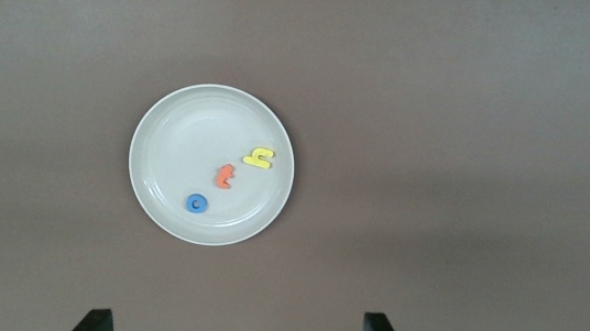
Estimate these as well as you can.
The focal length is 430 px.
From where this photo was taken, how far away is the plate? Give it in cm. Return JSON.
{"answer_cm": 53.1}
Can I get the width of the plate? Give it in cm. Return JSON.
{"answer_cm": 19.9}
